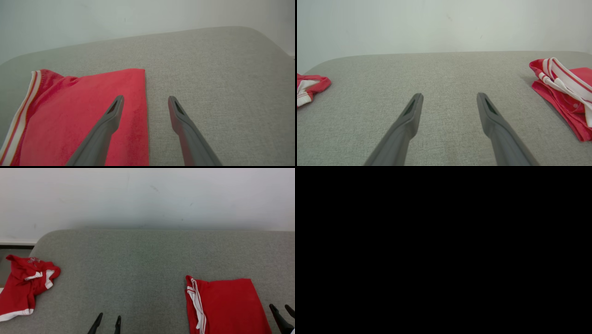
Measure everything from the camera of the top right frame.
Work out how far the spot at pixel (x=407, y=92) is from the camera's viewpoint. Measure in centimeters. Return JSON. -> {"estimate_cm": 25.6}
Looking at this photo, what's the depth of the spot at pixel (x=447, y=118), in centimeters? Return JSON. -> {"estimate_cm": 21.0}
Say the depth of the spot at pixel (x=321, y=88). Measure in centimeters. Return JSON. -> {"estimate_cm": 26.1}
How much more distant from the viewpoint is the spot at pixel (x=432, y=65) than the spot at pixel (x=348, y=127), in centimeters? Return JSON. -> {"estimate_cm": 15.1}
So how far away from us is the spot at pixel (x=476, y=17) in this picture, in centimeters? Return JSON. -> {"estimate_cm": 59.2}
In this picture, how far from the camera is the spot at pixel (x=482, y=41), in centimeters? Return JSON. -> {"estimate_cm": 66.3}
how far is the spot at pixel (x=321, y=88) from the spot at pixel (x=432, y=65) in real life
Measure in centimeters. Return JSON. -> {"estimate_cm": 23.5}
